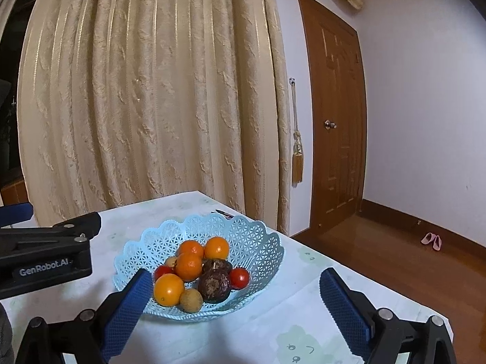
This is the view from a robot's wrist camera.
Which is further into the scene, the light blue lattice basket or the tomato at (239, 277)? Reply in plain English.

I think the light blue lattice basket.

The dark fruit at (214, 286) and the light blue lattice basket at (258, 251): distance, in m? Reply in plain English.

roughly 0.090 m

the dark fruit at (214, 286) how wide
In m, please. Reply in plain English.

Roughly 0.037 m.

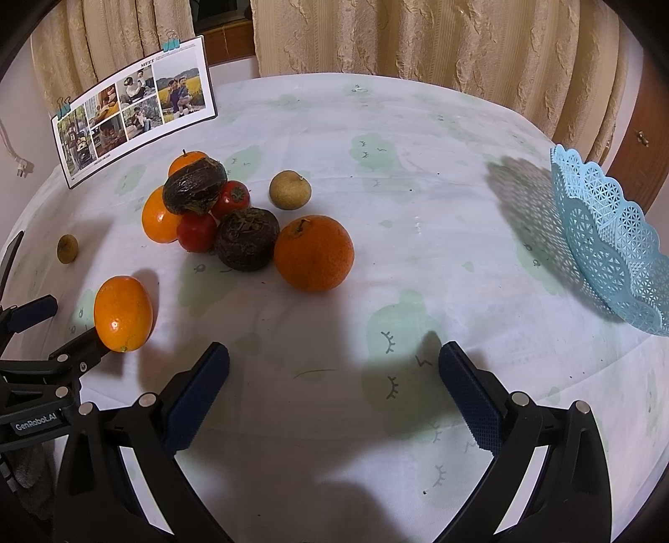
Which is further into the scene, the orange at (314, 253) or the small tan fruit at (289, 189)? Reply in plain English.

I think the small tan fruit.

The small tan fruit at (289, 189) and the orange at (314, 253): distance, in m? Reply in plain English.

roughly 0.066 m

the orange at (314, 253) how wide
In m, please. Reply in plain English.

Roughly 0.037 m.

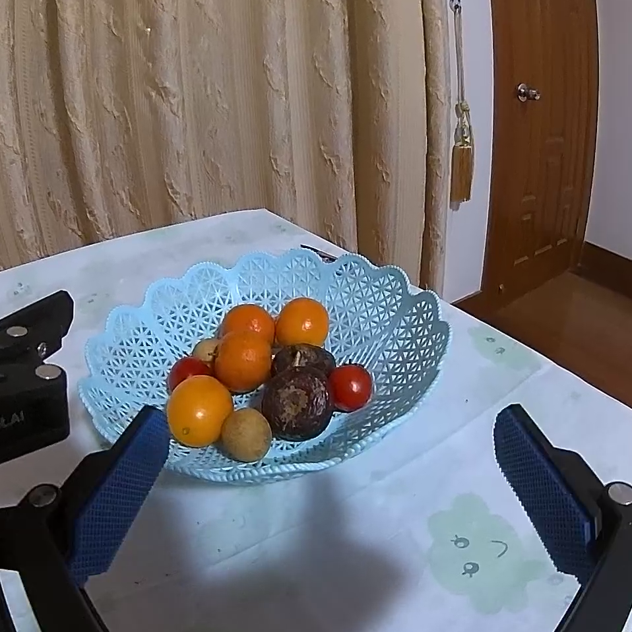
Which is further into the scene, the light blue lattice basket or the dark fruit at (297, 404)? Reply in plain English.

I think the light blue lattice basket.

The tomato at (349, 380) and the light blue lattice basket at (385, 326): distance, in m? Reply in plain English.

roughly 0.060 m

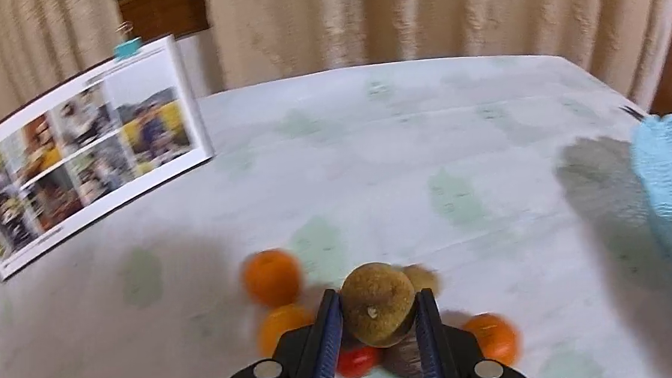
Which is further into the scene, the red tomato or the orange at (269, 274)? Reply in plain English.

I think the orange.

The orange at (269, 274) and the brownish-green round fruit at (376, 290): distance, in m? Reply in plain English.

roughly 0.135 m

